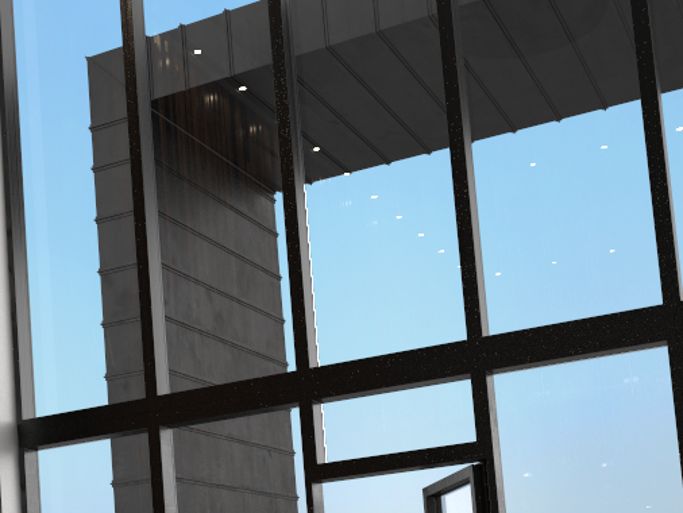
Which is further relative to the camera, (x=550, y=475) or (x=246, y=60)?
(x=246, y=60)

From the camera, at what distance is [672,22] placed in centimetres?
552

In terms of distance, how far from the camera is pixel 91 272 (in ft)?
21.2

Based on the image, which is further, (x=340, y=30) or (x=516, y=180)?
(x=340, y=30)

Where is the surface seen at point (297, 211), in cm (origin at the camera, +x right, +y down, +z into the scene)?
(-21, -21, 592)

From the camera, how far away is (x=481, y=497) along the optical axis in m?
5.27

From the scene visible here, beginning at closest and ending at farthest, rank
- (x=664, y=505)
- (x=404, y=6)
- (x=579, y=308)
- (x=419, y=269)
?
1. (x=664, y=505)
2. (x=579, y=308)
3. (x=419, y=269)
4. (x=404, y=6)

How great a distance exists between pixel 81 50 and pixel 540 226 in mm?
2842

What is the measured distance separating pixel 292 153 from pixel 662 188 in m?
1.78

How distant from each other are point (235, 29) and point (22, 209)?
154 cm

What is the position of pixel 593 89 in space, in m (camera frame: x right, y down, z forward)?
(1.11, -0.71, 5.58)

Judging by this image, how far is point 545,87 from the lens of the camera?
568 cm

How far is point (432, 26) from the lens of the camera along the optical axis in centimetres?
599

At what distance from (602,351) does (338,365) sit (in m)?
1.23

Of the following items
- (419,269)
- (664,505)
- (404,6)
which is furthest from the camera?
(404,6)

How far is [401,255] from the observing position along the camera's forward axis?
5.75 meters

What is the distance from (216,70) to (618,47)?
205 cm

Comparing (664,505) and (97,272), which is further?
(97,272)

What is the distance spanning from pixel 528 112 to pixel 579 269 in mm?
780

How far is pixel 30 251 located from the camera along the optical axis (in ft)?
21.8

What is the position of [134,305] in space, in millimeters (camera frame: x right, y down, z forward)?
(-1092, 257, 6292)

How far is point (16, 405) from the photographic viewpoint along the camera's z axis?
6.31 meters

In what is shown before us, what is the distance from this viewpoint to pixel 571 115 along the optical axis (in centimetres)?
559
